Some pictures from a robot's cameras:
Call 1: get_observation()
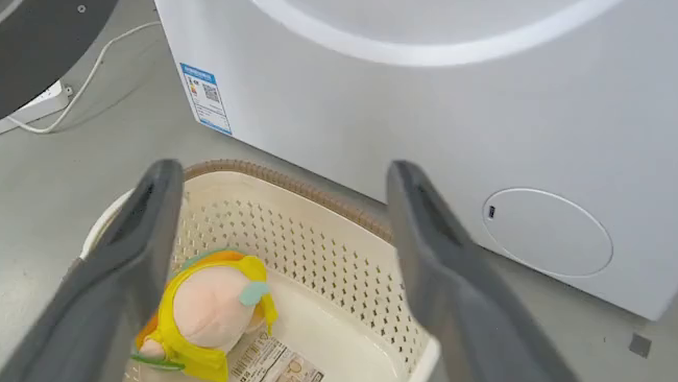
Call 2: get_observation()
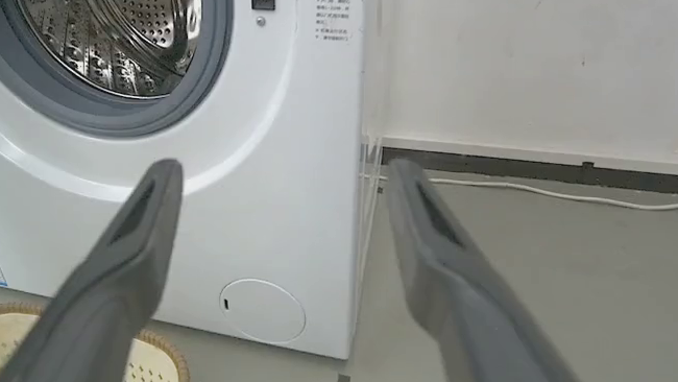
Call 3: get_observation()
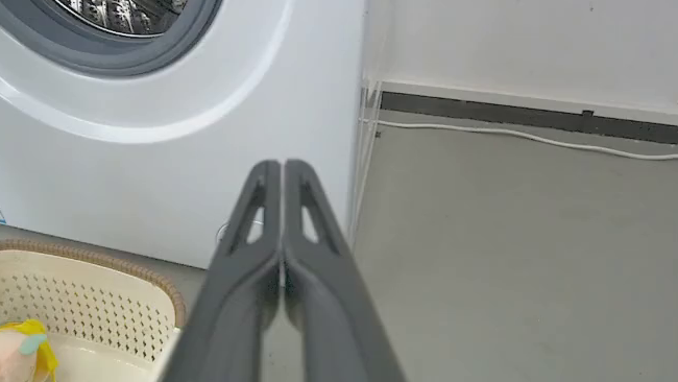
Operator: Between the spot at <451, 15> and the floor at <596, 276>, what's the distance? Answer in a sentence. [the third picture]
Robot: Between the spot at <451, 15> and the floor at <596, 276>, the distance is 50.0 cm.
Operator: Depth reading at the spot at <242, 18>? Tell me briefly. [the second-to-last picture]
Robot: The spot at <242, 18> is at a depth of 46.8 cm.
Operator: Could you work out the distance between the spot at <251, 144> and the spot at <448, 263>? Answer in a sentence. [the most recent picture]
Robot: A string stretched from the spot at <251, 144> to the spot at <448, 263> would measure 38.5 cm.
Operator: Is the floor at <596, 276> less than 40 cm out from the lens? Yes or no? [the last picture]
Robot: no
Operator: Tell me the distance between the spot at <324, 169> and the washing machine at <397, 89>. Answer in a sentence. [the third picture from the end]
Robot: The real-world distance between the spot at <324, 169> and the washing machine at <397, 89> is approximately 19.1 cm.
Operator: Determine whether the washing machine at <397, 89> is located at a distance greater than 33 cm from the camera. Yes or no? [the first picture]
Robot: yes
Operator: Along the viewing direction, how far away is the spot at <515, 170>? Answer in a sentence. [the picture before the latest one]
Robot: From the lens, the spot at <515, 170> is about 108.2 cm away.
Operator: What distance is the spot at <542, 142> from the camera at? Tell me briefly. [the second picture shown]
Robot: The spot at <542, 142> sits 104.2 cm from the camera.
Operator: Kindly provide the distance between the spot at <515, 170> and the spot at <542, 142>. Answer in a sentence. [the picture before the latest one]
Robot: From the spot at <515, 170> to the spot at <542, 142> it is 7.7 cm.
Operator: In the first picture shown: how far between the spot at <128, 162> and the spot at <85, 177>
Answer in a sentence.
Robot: The distance of the spot at <128, 162> from the spot at <85, 177> is about 7.1 cm.
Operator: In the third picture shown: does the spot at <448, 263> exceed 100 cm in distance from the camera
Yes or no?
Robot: no
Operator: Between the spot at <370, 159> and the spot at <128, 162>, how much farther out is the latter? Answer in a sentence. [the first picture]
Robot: The distance from the camera to the spot at <128, 162> exceeds that to the spot at <370, 159> by 18.2 cm.
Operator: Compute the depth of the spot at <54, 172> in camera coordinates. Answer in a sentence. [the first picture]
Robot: Relative to the camera, the spot at <54, 172> sits at a depth of 76.3 cm.
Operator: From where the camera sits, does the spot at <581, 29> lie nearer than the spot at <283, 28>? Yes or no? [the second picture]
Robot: no
